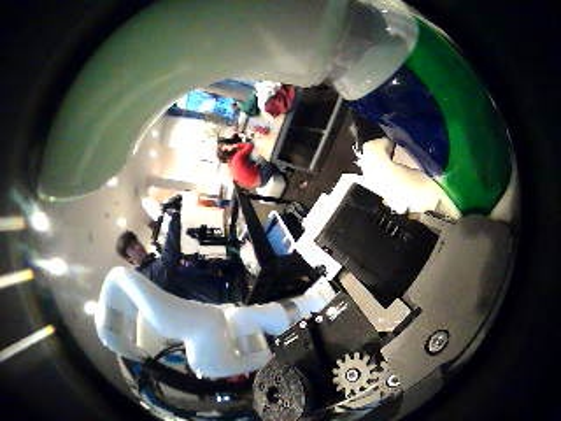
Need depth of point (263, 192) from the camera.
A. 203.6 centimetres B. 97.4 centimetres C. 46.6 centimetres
A
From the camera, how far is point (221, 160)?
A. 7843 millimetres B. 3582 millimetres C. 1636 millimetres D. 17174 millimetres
C
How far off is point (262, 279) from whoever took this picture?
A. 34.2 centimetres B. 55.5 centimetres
B
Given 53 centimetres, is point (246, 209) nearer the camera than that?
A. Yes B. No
B
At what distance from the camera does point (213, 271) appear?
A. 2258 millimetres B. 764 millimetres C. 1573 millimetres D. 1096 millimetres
B
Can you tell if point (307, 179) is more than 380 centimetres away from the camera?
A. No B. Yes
A
